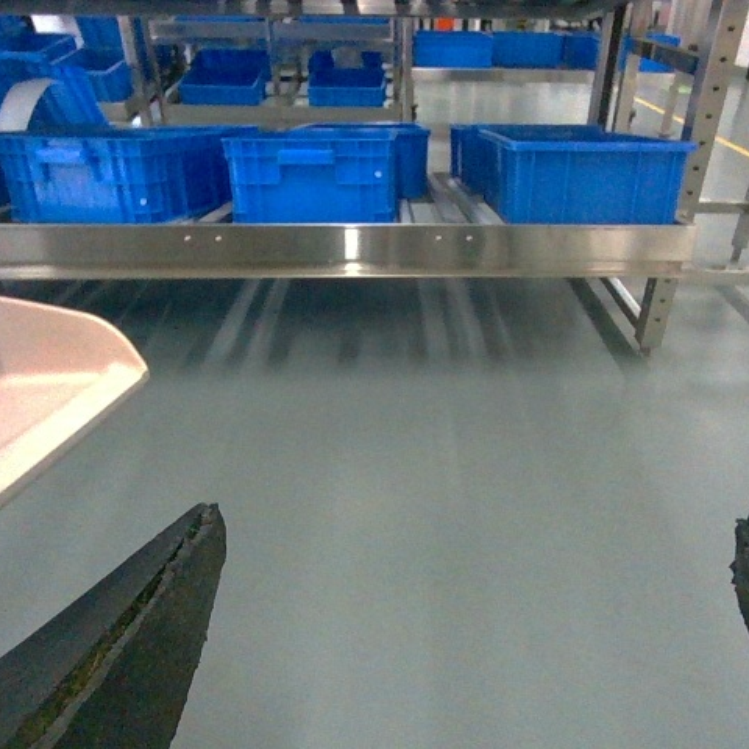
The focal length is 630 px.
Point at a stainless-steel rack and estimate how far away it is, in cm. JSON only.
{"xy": [447, 234], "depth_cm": 116.2}
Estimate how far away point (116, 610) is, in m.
0.073
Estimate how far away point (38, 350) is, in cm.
31.0
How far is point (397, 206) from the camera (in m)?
1.334
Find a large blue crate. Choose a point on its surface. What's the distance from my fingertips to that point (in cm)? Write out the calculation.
Where the fingertips would meet: at (474, 530), depth ~ 10.1 cm
Large blue crate: at (301, 175), depth ~ 116.8 cm
Forward = object depth - fingertip depth = 116.8 - 10.1 = 106.7 cm
Right of the fingertips ~ -22.9 cm
Down from the fingertips ~ -42.5 cm
Total distance = sqrt(forward**2 + right**2 + down**2) = sqrt(106.7**2 + (-22.9)**2 + (-42.5)**2) = 117.1 cm
